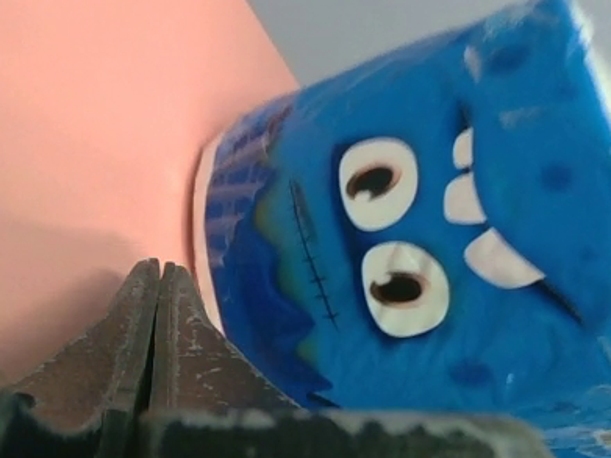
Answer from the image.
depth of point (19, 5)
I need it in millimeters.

145 mm

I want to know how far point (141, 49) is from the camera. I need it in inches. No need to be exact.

7 in

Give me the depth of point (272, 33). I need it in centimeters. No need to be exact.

43 cm

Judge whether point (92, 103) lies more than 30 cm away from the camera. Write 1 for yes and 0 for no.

0

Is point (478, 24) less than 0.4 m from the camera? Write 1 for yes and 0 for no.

1

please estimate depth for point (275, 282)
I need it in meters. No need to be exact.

0.16 m

